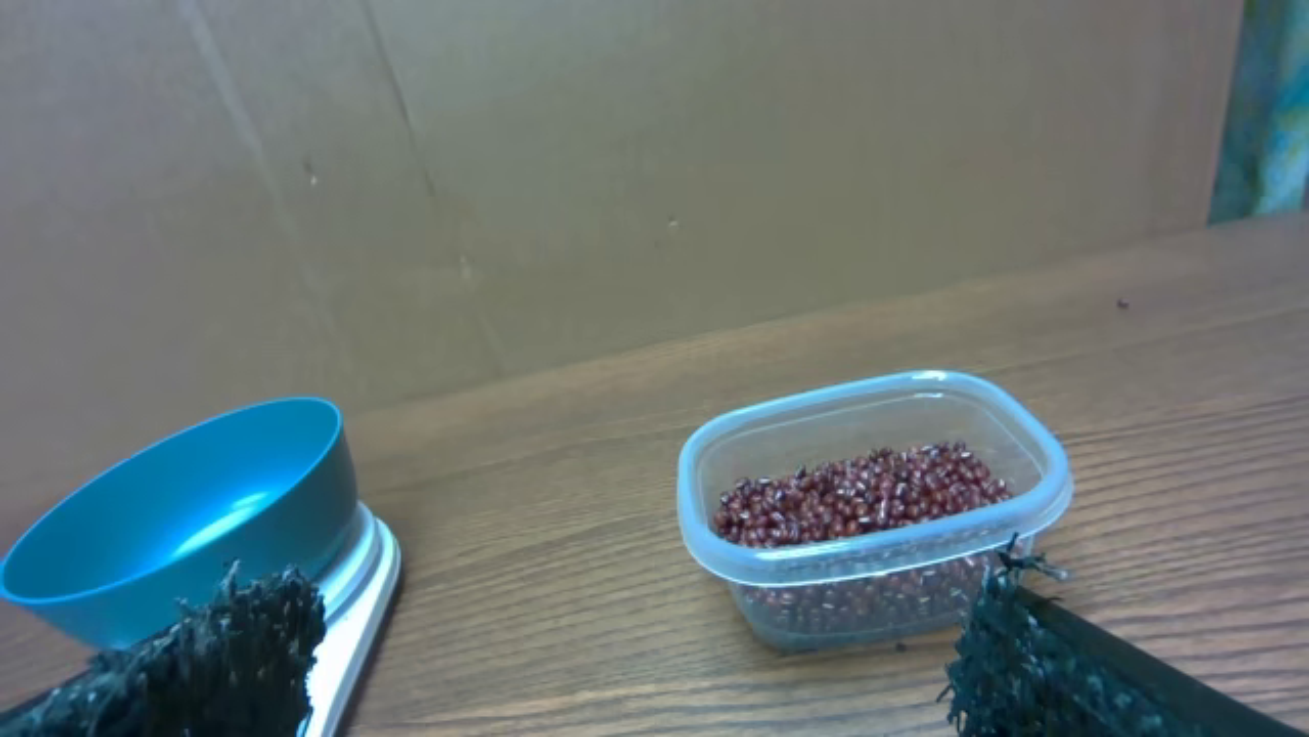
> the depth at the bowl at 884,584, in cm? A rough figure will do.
26 centimetres.
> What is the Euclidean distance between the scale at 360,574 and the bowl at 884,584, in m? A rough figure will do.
0.28 metres.
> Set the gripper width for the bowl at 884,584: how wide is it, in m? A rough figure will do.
0.15 metres.
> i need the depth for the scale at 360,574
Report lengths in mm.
368 millimetres.
